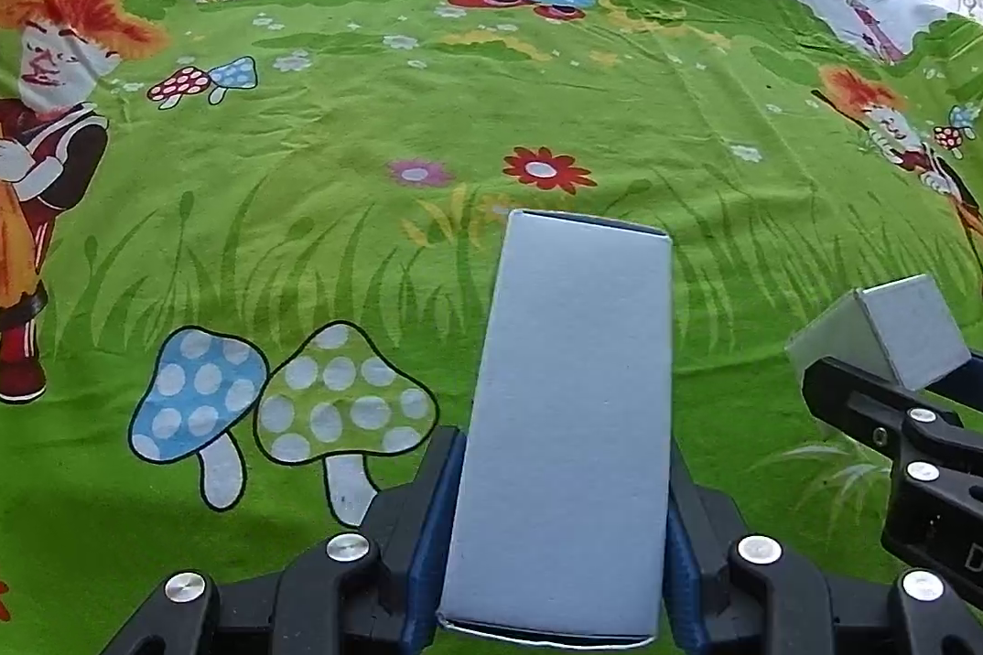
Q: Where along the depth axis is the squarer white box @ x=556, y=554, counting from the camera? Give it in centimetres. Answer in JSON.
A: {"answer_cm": 8.4}
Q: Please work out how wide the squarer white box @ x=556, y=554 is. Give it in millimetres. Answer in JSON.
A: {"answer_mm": 35}
